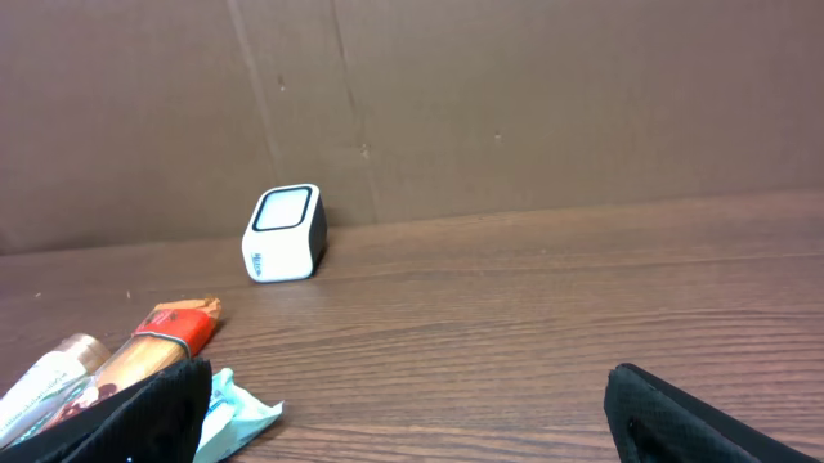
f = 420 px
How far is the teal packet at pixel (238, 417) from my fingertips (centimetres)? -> 25.9 centimetres.
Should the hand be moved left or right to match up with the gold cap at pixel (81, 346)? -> Left.
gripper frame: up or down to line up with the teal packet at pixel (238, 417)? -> Down.
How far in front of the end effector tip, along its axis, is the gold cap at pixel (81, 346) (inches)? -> 9.4 inches.
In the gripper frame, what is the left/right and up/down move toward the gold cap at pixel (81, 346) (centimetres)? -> 31.3 centimetres to the left / 19.4 centimetres down.
